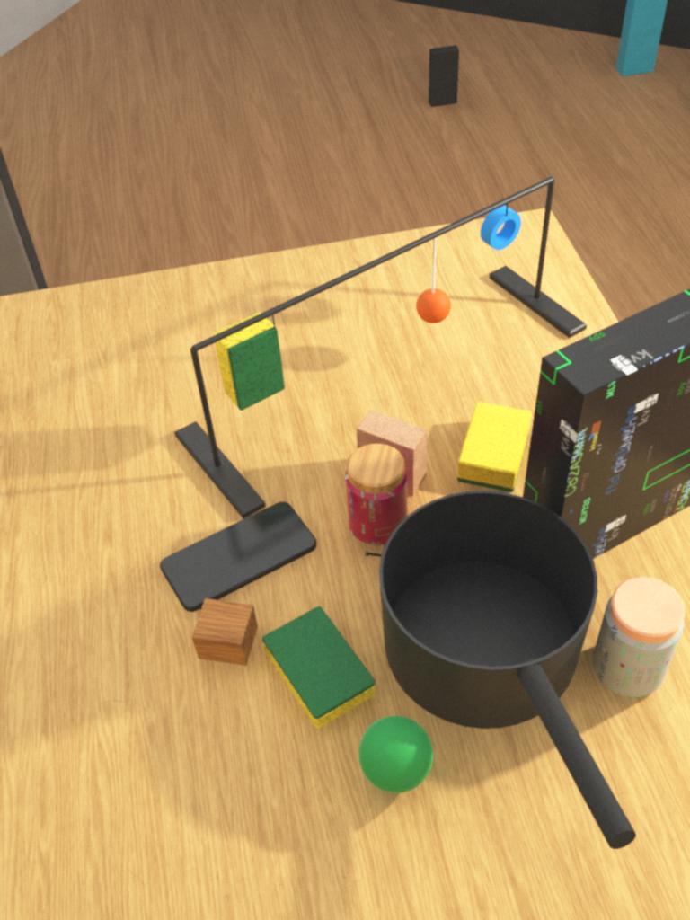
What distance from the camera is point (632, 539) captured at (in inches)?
42.50

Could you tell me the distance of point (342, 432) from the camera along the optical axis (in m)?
1.205

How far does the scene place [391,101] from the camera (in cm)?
354.2

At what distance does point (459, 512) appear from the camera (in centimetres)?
100.3

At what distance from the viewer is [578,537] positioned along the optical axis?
0.942 meters

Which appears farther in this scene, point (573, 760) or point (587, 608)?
point (587, 608)

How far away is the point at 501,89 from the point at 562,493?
9.772ft

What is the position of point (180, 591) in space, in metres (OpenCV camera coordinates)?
(-0.174, 0.139, 1.051)

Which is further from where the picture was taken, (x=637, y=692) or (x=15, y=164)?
(x=15, y=164)

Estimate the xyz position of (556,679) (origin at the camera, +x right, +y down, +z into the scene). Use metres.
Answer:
(0.193, 0.200, 0.908)

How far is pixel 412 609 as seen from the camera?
40.46 inches

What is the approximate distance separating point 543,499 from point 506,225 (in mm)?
414

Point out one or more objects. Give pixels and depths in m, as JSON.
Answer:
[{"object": "block", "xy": [225, 632], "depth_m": 0.976}, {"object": "sponge", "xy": [494, 446], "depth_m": 1.131}]

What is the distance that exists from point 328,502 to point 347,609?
0.479 feet

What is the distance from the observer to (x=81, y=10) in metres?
4.155

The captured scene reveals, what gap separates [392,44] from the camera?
3831 millimetres

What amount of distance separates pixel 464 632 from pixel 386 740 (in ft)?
0.585

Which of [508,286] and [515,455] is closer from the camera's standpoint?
[515,455]
